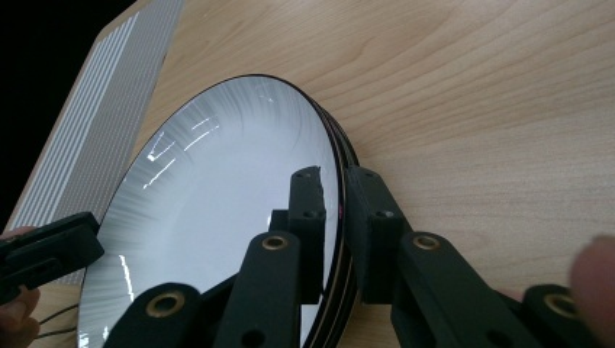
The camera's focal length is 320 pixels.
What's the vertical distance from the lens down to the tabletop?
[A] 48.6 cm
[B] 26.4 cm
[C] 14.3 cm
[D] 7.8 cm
C
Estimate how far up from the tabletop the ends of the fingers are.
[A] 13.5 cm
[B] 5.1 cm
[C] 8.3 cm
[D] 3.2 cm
B
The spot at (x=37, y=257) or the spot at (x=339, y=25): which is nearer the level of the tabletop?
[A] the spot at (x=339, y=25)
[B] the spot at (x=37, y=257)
A
